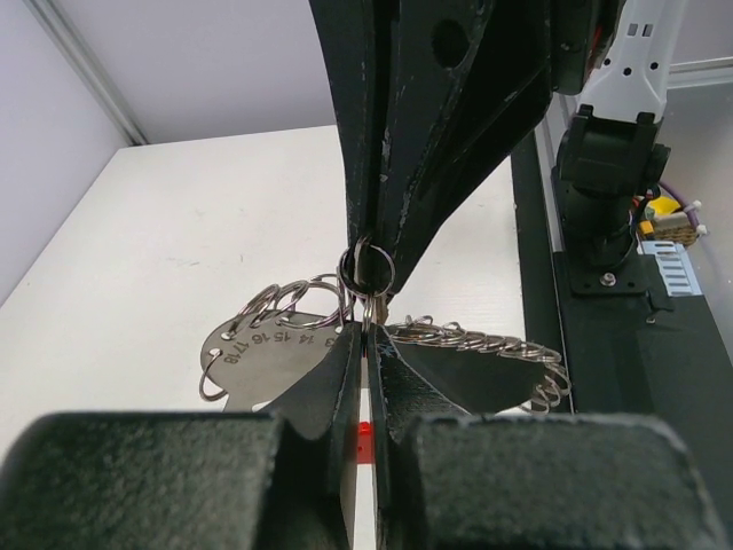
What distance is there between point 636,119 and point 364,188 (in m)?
0.353

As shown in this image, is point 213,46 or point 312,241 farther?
point 213,46

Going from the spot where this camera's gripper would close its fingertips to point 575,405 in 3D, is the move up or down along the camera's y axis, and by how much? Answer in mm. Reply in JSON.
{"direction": "down", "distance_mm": 90}

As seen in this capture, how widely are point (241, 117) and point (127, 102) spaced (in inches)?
8.51

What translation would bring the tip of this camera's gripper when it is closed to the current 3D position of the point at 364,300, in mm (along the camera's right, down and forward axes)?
(0, -11, 5)

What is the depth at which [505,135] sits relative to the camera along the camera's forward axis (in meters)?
0.140

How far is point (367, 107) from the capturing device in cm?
11.4

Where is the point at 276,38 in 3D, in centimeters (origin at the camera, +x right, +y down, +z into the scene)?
(-14.3, -37.5, 68.6)

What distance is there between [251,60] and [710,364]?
730 mm

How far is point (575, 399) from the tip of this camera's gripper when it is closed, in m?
0.314

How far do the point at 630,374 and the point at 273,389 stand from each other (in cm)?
34.8

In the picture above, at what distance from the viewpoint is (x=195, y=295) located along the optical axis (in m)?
0.557

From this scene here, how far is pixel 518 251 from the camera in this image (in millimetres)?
502

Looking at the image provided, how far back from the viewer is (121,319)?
55.7cm

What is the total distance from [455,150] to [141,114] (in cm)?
87.9

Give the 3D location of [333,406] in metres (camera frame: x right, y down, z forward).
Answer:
(-0.006, 0.023, 0.082)

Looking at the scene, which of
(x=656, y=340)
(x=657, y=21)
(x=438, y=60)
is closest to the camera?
(x=438, y=60)

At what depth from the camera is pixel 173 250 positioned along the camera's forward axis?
2.024 feet

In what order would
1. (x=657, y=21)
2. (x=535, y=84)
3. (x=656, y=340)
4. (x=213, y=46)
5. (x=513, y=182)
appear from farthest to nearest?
1. (x=213, y=46)
2. (x=513, y=182)
3. (x=656, y=340)
4. (x=657, y=21)
5. (x=535, y=84)

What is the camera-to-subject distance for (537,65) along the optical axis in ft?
0.393

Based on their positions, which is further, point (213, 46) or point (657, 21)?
point (213, 46)

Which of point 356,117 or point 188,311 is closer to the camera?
point 356,117

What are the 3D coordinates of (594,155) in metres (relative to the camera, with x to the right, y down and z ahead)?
(0.202, -0.113, 0.398)

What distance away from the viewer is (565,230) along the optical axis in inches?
19.33

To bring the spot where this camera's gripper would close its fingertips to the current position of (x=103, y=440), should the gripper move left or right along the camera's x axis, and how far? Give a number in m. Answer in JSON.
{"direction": "left", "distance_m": 0.018}

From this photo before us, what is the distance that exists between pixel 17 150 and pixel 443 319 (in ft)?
2.193

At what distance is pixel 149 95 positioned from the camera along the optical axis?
797mm
